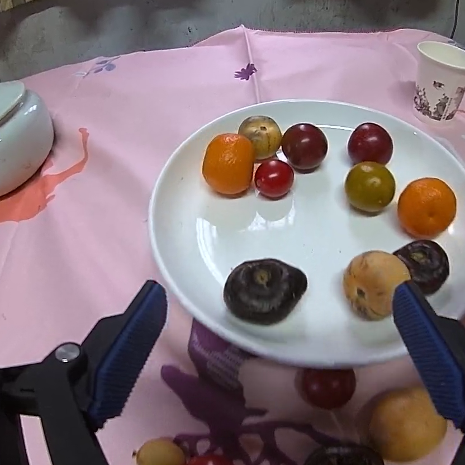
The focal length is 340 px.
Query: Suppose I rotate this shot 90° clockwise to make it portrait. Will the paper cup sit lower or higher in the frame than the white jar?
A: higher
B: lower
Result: B
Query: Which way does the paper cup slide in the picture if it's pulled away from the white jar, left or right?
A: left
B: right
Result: B
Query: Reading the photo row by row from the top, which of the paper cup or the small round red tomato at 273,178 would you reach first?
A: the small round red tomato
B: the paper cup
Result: B
